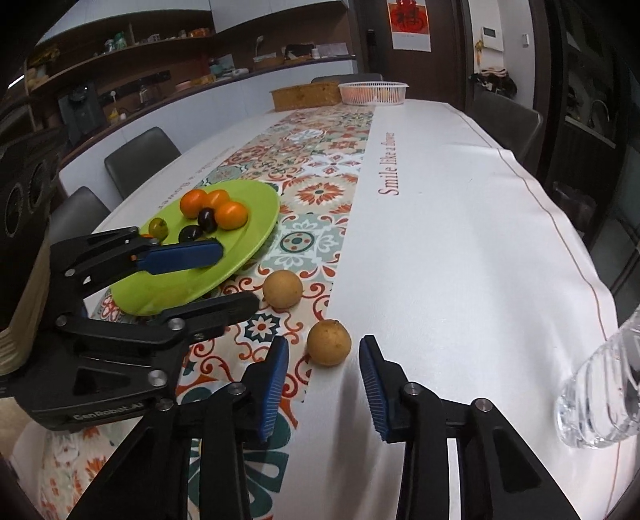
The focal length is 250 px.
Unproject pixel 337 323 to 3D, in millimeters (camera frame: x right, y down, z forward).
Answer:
(8, 28, 140)

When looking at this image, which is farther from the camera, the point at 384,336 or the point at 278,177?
the point at 278,177

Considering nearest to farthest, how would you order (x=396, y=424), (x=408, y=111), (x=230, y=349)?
(x=396, y=424)
(x=230, y=349)
(x=408, y=111)

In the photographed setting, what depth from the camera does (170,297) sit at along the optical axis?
0.587 ft

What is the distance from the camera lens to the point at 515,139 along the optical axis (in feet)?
1.104

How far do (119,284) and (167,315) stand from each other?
7.38 inches

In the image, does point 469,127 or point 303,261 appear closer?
point 303,261

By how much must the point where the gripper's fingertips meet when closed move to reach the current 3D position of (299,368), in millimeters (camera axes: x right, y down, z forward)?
(-16, 21, 16)

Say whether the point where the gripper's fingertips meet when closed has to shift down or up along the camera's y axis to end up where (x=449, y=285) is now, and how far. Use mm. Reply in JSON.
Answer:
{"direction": "up", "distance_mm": 29}

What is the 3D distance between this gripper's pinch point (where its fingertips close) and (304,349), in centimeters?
3.0

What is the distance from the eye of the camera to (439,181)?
27.7 cm

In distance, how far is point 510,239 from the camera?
0.194 metres

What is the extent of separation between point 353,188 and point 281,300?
179mm

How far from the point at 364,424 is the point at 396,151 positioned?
38.6 centimetres

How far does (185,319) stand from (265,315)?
0.261 ft

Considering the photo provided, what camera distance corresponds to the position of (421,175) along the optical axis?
29.1 centimetres

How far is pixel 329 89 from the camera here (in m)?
0.712

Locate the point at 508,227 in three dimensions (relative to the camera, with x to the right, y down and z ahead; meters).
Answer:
(0.197, -0.051, 0.206)

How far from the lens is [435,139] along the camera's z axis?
39.6cm

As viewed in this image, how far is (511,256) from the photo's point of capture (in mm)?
180

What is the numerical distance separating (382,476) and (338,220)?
0.715ft

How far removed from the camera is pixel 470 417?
0.200 ft

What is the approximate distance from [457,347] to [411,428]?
3.74 inches

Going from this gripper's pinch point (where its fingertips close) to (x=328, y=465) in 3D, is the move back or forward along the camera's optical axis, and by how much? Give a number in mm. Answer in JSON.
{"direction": "back", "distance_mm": 26}

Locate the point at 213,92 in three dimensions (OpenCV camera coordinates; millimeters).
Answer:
(-740, -1230, 1197)

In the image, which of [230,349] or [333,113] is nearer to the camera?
[230,349]

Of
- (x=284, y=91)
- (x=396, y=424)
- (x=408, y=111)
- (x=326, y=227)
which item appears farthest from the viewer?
(x=284, y=91)
